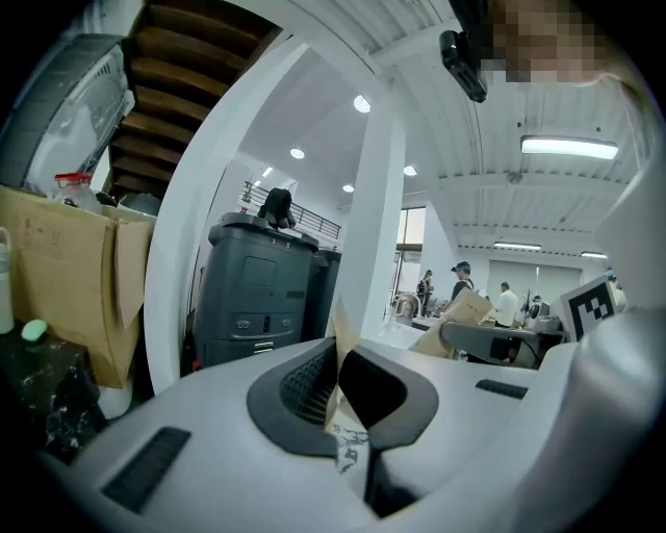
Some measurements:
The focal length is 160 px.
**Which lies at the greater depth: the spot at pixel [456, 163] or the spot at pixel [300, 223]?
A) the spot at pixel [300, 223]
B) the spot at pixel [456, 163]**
A

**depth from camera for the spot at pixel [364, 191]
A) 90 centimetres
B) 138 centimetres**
A

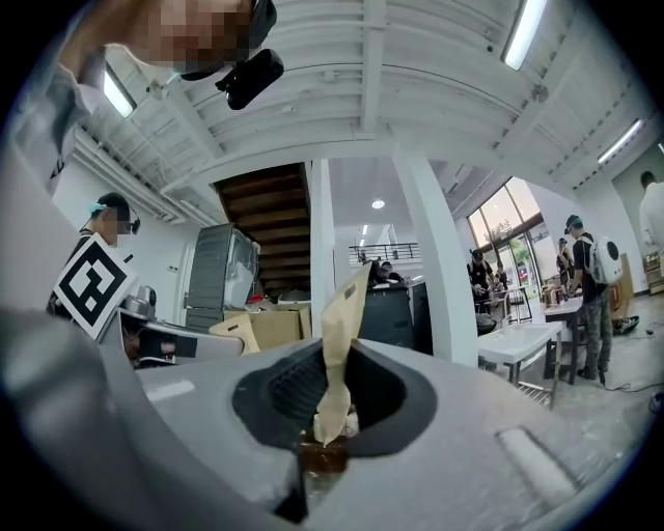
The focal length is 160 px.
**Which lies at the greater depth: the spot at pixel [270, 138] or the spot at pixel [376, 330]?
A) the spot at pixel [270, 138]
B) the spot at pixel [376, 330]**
A

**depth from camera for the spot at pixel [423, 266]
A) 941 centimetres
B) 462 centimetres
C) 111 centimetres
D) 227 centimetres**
C

